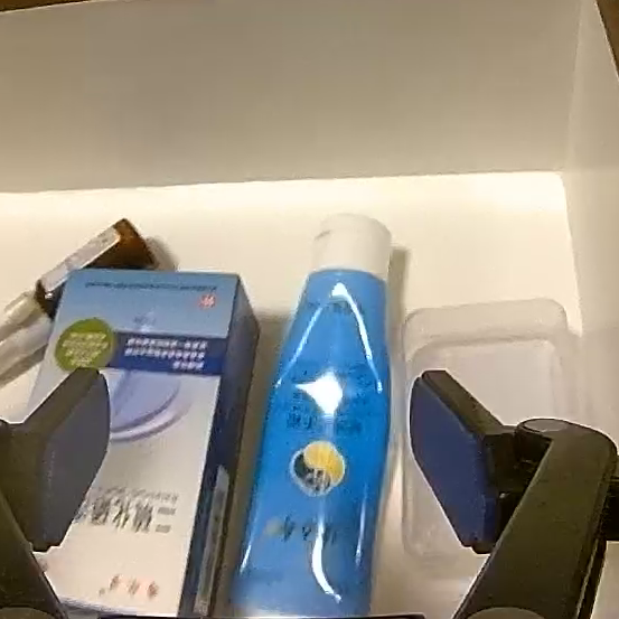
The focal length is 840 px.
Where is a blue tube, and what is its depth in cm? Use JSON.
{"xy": [327, 430], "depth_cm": 26.5}
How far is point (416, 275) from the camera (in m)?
0.31
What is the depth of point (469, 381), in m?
0.28
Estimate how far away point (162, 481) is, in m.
0.24
